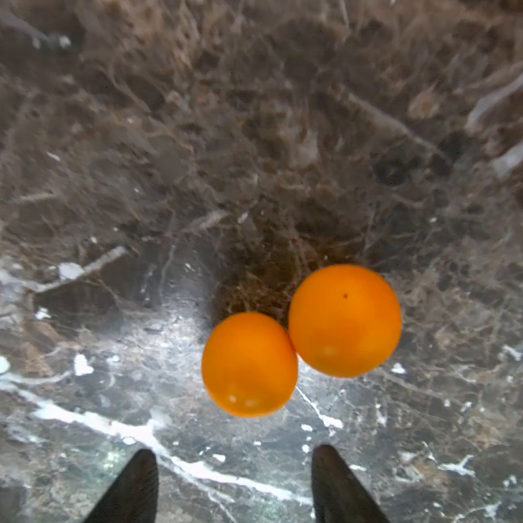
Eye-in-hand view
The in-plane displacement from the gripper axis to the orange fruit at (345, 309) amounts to 1.2 inches right and 1.6 inches up.
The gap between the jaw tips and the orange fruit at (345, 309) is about 2.1 inches.
